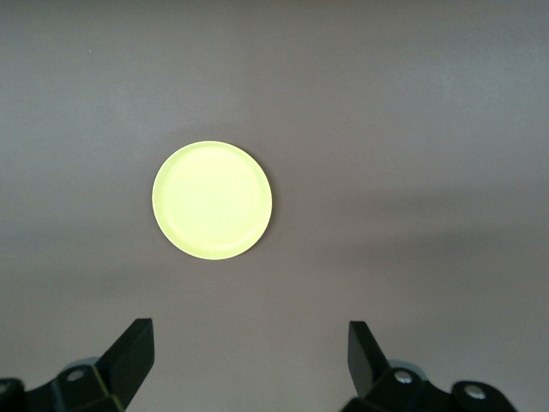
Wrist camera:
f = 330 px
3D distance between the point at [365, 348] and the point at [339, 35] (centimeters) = 48.2
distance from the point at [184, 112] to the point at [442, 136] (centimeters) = 40.0
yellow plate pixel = [213, 200]
